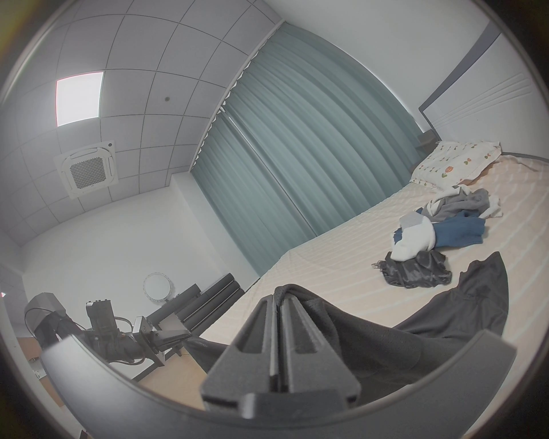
As for the surface at (175, 209) and the surface at (267, 221), the farther away is the surface at (175, 209).
As for the surface at (343, 162) and the surface at (145, 255), the farther away is the surface at (145, 255).
As for the surface at (271, 122) and the surface at (252, 247), the farther away is the surface at (252, 247).
In this image, the depth of the surface at (322, 175) is roughly 1.67m.
Straight-line distance, the surface at (145, 255) to the surface at (267, 221): 2.30m.
distance from the surface at (175, 209) to the surface at (271, 122) is roughly 2.62m
A string stretched from the surface at (322, 175) to the surface at (252, 247) would measure 1.82m.
